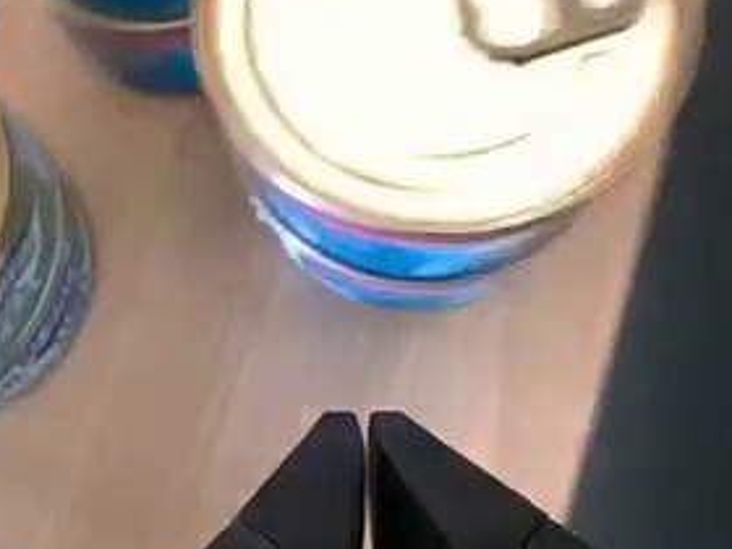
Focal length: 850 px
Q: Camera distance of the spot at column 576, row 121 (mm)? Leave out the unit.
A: 151
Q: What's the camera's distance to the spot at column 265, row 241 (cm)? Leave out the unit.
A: 23.0
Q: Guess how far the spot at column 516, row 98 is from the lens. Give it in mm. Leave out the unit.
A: 151
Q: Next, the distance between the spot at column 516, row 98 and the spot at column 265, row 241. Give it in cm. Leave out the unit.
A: 9.7
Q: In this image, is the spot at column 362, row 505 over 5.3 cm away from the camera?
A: yes
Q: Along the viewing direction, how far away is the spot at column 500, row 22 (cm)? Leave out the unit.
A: 15.5
